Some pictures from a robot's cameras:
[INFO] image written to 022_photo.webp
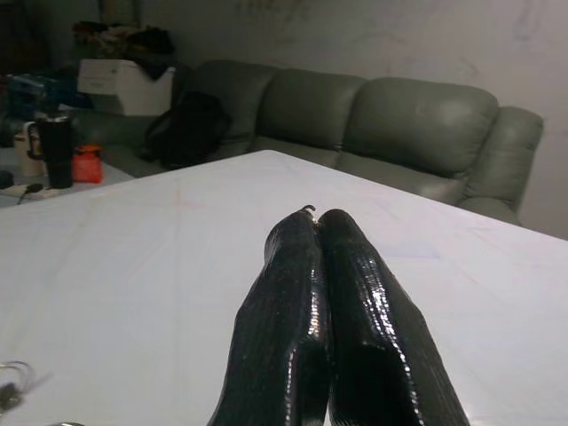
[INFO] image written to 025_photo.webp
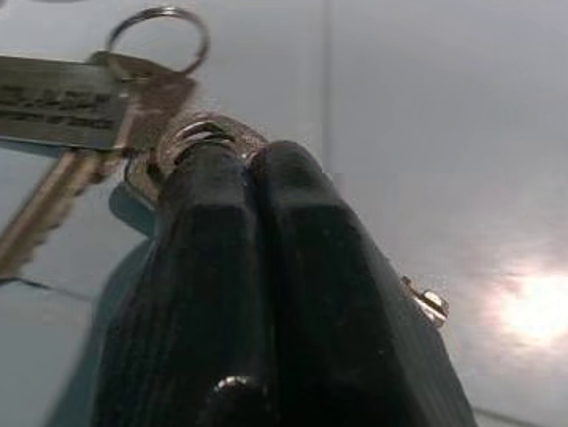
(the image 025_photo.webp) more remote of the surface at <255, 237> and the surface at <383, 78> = The surface at <383, 78>.
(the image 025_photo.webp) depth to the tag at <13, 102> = 4.7 inches.
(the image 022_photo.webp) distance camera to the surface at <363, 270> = 2.7 inches.
